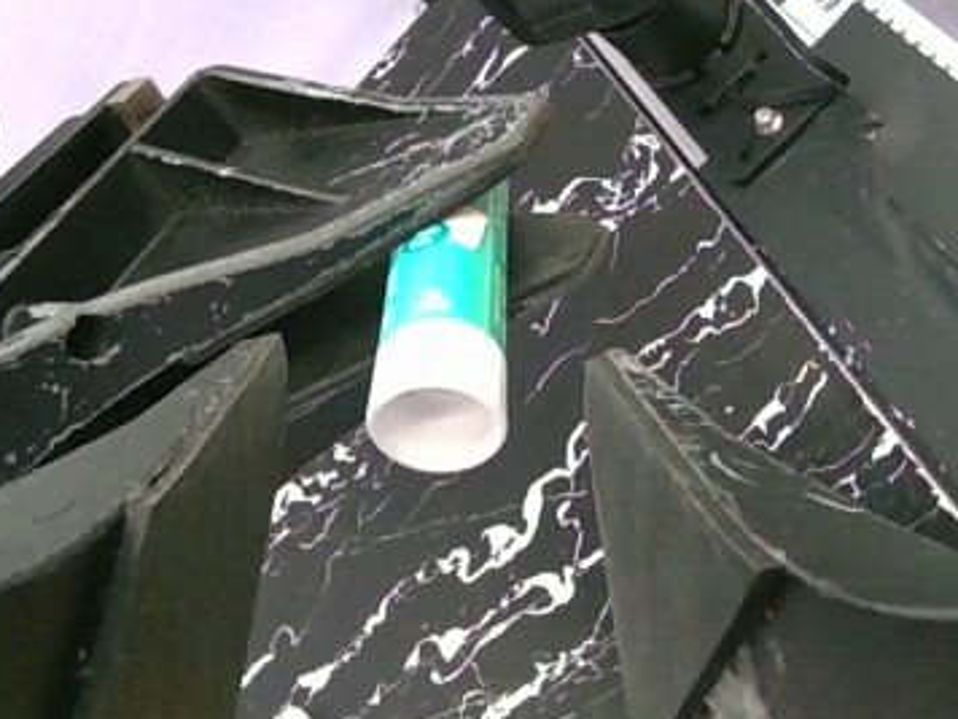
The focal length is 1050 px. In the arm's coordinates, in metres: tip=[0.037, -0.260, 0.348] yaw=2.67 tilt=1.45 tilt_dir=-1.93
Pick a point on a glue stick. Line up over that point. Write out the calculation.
Glue stick: at (448, 327)
Going straight down, the gripper lands at: (431, 377)
Gap right in the picture ≈ 0.004 m
Gap up in the picture ≈ 0.006 m
Picture right, in the arm's axes = (cos(yaw), sin(yaw)) = (cos(2.67), sin(2.67)) = (-0.891, 0.454)
Picture up, in the arm's axes = (-sin(yaw), cos(yaw)) = (-0.454, -0.891)
Move = gap right × picture right + gap up × picture up = 0.004 × (-0.891, 0.454) + 0.006 × (-0.454, -0.891) = (-0.006, -0.004) m
Target = tip + move = (0.037, -0.260) + (-0.006, -0.004) = (0.031, -0.264) m
Distance to move = √((-0.006)² + (-0.004)²) = 0.007 m
Lined up before moving (within 0.02 m)? 0.007 < 0.02, so yes
